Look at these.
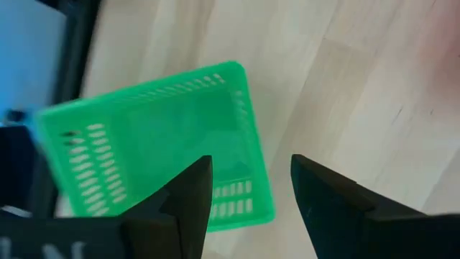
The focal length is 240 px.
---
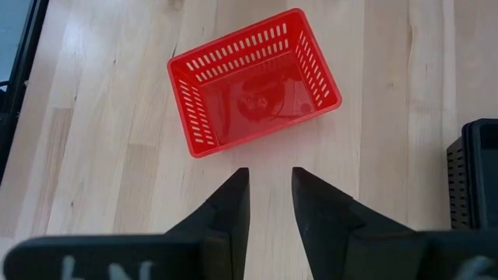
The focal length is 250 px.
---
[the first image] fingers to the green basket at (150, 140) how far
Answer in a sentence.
I estimate 13.8 cm.
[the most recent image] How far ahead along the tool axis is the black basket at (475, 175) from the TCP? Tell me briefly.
8.1 cm or so.
